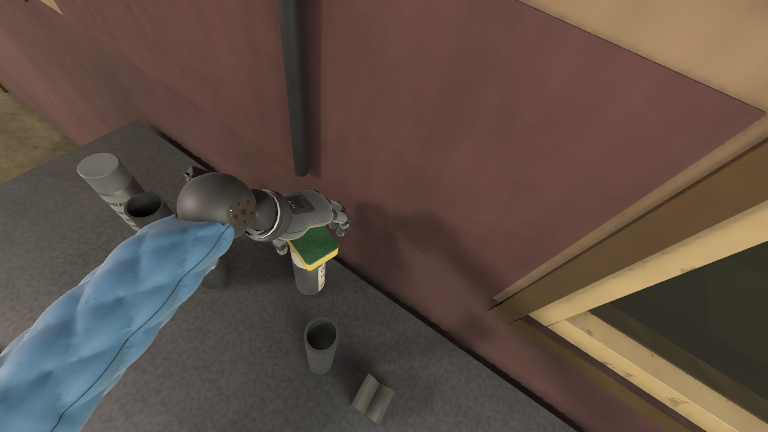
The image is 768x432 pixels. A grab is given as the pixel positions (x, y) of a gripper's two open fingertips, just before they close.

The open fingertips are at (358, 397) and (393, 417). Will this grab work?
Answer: No

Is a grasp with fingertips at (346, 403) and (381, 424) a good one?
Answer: Yes

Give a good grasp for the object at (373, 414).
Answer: [[354, 386], [388, 411]]

